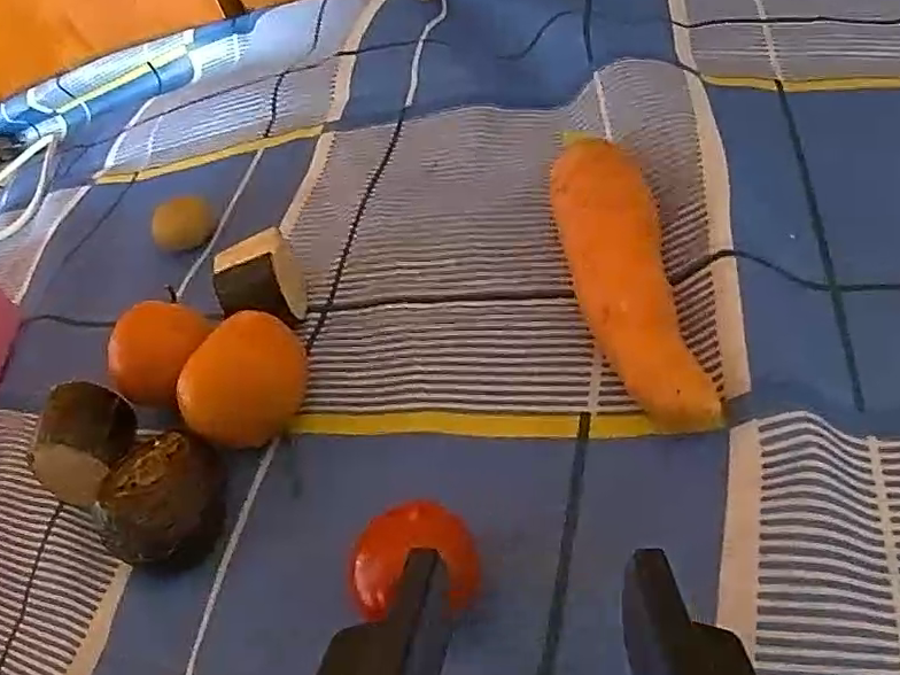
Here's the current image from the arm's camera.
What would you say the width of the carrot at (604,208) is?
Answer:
2.4 centimetres.
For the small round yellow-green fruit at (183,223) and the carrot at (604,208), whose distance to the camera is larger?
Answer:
The small round yellow-green fruit.
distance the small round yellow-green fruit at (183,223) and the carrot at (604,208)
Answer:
18.9 centimetres.
